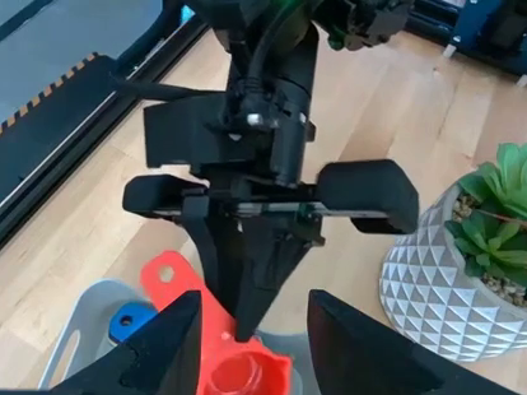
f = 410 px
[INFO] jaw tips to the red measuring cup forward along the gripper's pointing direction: 0.131 meters
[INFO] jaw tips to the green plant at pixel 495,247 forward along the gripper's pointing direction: 0.161 meters
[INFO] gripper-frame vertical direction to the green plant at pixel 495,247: down
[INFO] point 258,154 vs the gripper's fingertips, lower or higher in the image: higher
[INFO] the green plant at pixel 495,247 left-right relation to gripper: right
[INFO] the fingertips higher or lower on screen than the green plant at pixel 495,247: lower
